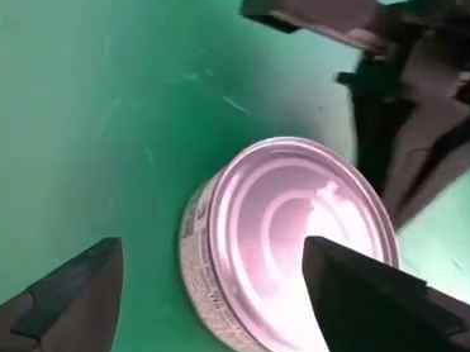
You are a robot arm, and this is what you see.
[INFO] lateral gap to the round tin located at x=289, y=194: right by 0.031 m
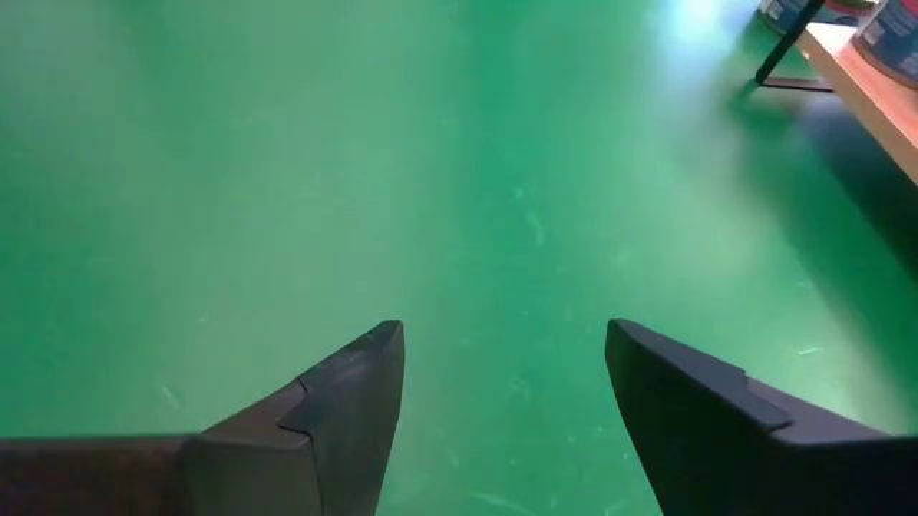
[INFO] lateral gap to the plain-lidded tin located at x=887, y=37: right by 0.246 m
